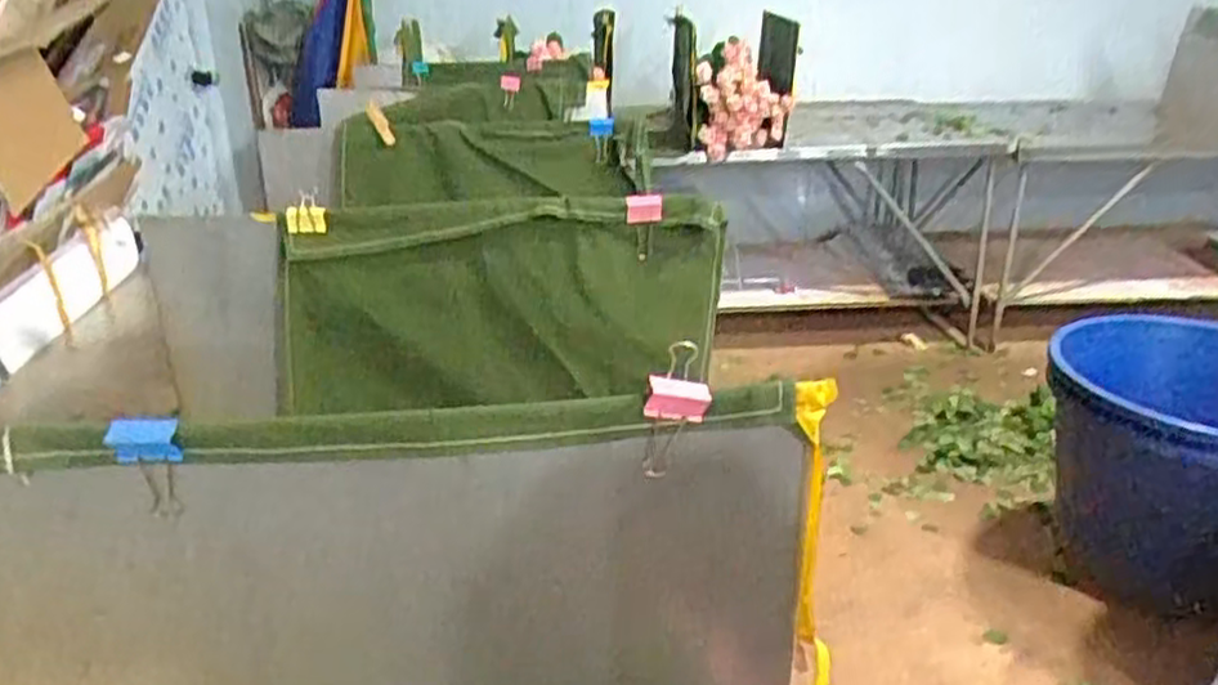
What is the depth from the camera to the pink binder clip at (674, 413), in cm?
50.0
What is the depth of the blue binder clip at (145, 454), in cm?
47.9
